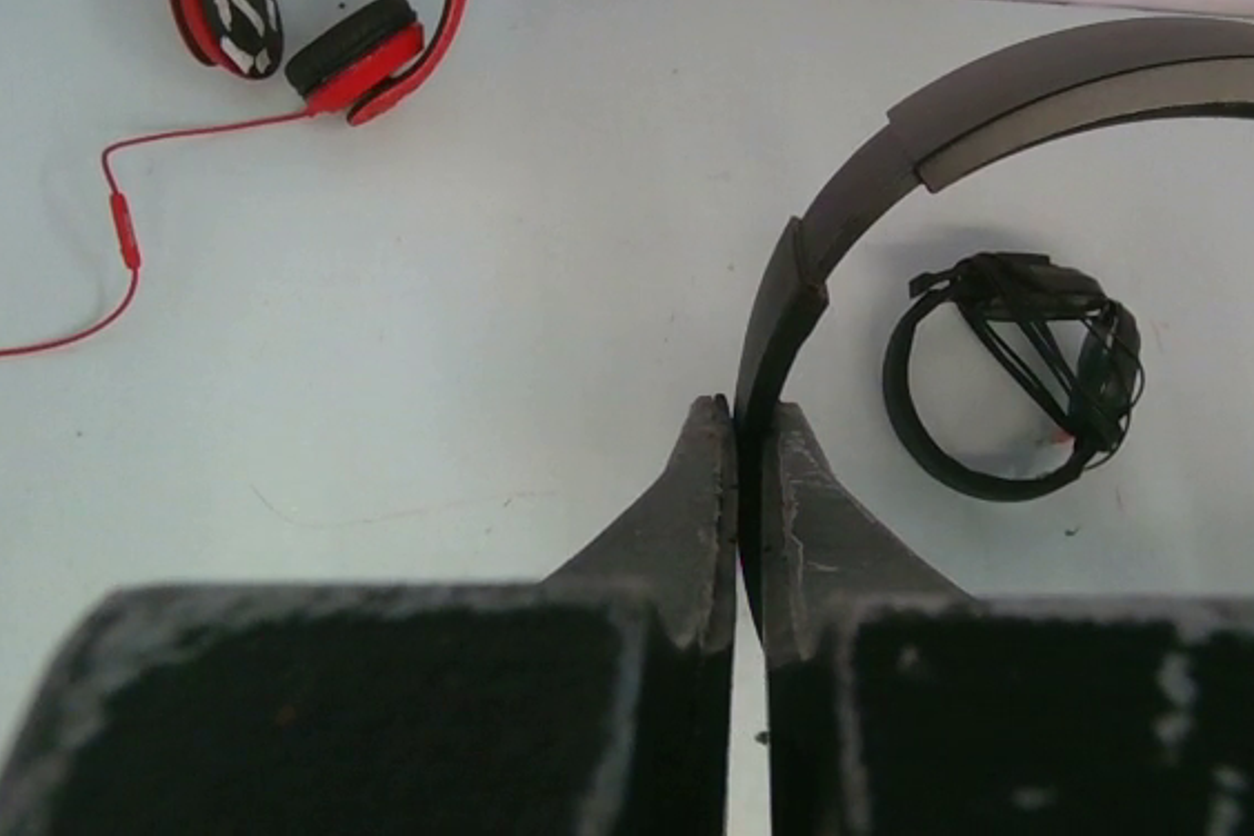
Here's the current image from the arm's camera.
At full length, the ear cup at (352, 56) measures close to 8.1 cm.
